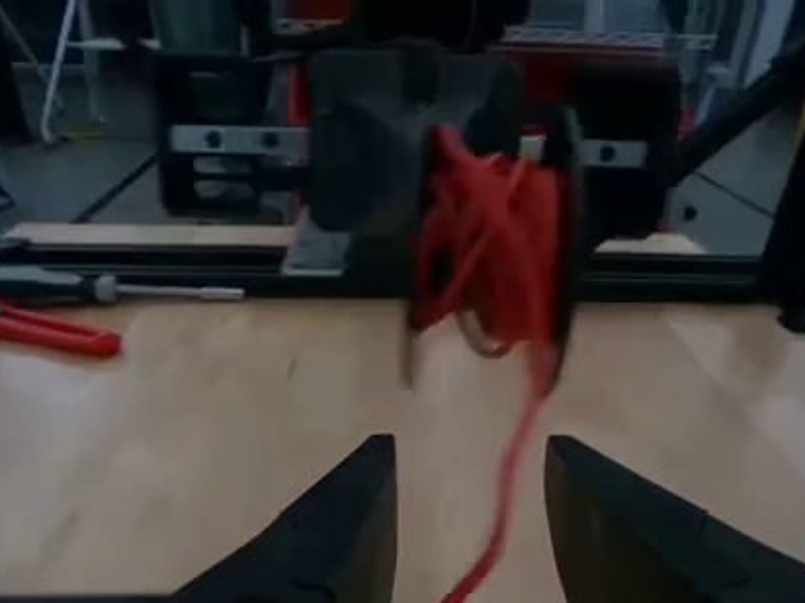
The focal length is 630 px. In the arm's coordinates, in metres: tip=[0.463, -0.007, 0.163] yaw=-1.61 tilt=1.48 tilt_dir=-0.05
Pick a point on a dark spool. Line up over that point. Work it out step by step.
Dark spool: pixel (565, 215)
Spot straight below the gripper: below the image
Gap right in the image: about 0.017 m
Gap up in the image: about 0.033 m
Image right, in the arm's axes = (cos(yaw), sin(yaw)) = (cos(-1.61), sin(-1.61)) = (-0.039, -0.999)
Image up, in the arm's axes = (-sin(yaw), cos(yaw)) = (0.999, -0.039)
Move = gap right * image right + gap up * image up = 0.017 * (-0.039, -0.999) + 0.033 * (0.999, -0.039) = (0.032, -0.018) m
Goal = tip + move = (0.463, -0.007) + (0.032, -0.018) = (0.495, -0.025) m
Distance to move = sqrt(0.032^2 + (-0.018)^2) = 0.037 m
Lined up to begin with (within 0.02 m)? 0.037 >= 0.02, so no
